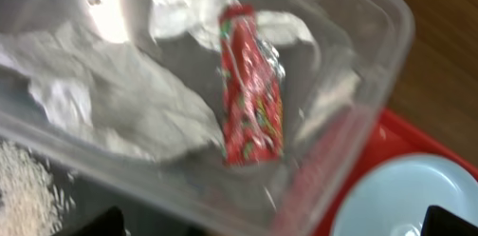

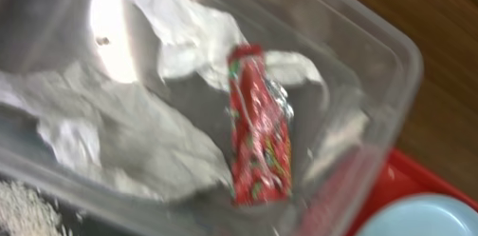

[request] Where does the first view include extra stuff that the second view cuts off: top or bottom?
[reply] Bottom.
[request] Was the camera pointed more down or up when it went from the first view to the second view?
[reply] Up.
